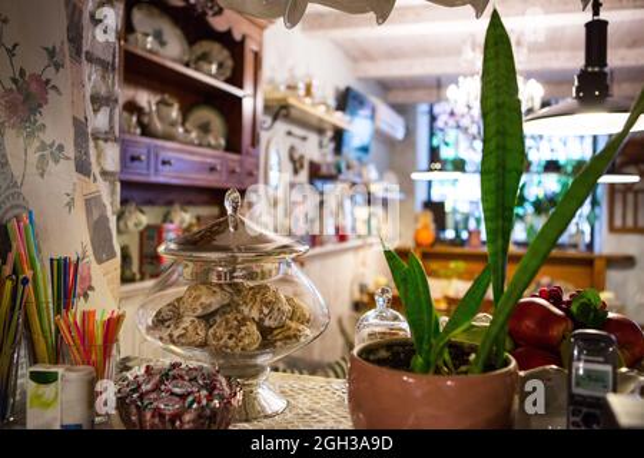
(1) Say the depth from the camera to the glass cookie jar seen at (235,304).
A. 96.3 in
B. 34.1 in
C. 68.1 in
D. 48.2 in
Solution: D.
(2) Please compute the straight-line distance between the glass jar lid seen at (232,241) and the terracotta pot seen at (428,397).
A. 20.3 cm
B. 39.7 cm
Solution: B.
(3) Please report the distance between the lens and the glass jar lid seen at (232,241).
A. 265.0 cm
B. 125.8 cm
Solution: B.
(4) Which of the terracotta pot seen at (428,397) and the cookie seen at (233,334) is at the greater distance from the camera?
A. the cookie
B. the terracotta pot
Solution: A.
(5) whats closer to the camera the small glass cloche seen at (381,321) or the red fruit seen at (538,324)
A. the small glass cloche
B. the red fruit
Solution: B.
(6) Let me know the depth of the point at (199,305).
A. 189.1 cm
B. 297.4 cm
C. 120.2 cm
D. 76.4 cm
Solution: C.
